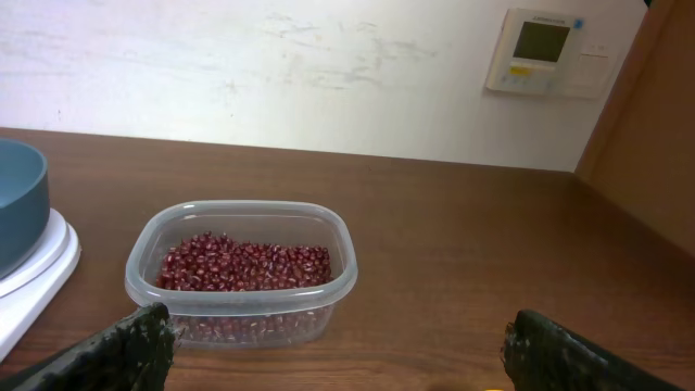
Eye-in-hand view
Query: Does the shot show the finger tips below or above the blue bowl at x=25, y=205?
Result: below
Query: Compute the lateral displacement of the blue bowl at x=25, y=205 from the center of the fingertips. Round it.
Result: left: 22 cm
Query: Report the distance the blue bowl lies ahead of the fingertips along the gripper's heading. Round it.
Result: 14 cm
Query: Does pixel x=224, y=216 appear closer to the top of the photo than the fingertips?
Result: yes
